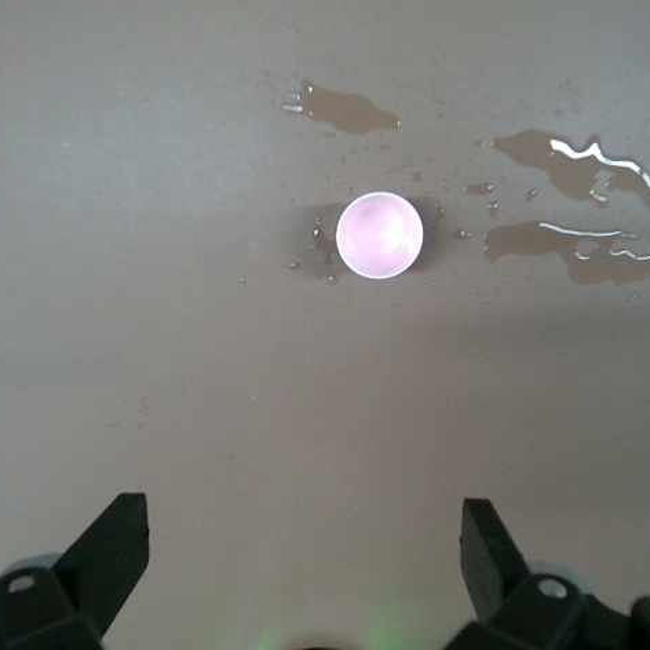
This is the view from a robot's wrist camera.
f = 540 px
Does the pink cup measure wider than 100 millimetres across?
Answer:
No.
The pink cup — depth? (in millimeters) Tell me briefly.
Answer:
505 millimetres or so.
